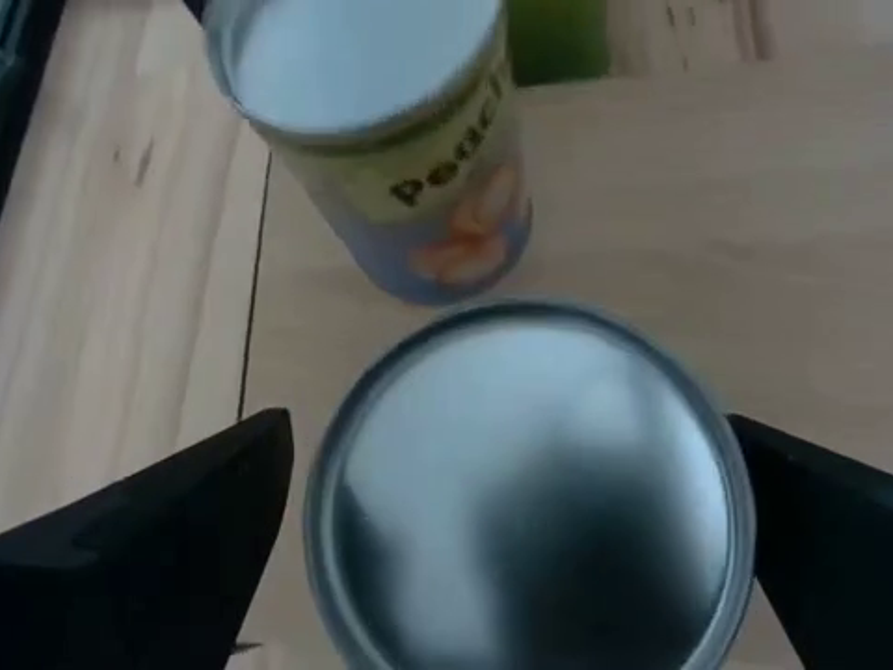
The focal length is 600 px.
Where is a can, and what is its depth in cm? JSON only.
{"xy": [529, 509], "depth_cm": 9.3}
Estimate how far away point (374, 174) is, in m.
0.134
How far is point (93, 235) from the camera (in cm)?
30.6
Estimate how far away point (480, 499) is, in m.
0.095
